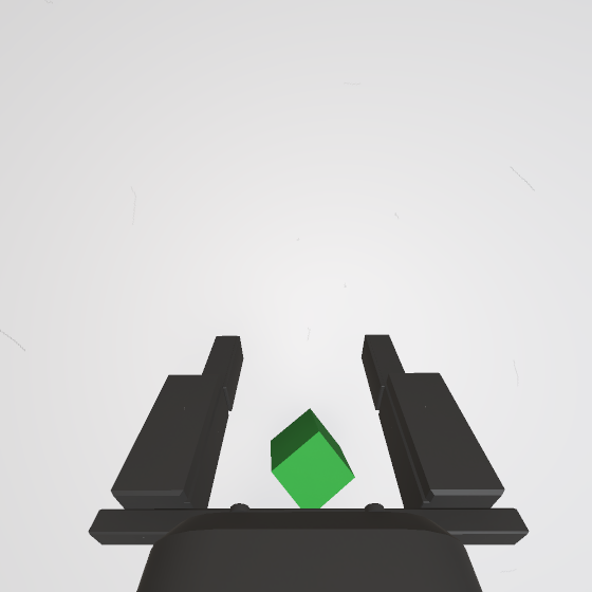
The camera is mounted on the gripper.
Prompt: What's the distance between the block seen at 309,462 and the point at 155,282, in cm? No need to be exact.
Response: The Euclidean distance from the block seen at 309,462 to the point at 155,282 measures 13 centimeters.

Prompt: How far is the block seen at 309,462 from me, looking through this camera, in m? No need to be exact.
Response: The block seen at 309,462 lies at roughly 0.13 meters from the camera.

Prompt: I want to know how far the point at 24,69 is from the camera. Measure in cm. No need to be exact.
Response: The estimated depth of the point at 24,69 from the camera is 15 centimeters.

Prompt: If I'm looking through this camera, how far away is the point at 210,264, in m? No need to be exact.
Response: In camera coordinates, the point at 210,264 has a depth of 0.16 meters.

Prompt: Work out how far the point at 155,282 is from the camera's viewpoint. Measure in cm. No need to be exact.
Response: Measured from the camera, the point at 155,282 is 16 centimeters away.

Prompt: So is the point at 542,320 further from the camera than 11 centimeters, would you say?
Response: yes

